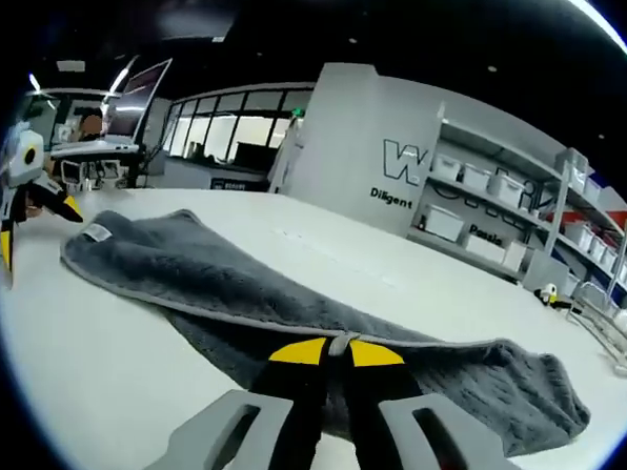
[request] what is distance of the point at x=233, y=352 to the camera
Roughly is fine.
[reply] 145 millimetres
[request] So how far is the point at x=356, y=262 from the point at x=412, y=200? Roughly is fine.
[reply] 2277 millimetres
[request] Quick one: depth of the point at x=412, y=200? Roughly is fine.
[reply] 2407 millimetres
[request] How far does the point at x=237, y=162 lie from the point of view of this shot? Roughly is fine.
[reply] 3869 millimetres
